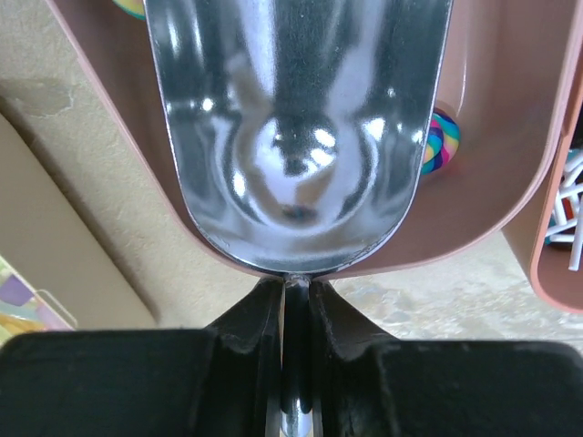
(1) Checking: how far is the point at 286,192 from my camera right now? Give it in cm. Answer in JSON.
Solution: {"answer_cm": 10.0}
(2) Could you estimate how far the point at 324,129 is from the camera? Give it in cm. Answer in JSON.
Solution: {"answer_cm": 9.4}
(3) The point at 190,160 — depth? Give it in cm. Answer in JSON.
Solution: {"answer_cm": 9.7}
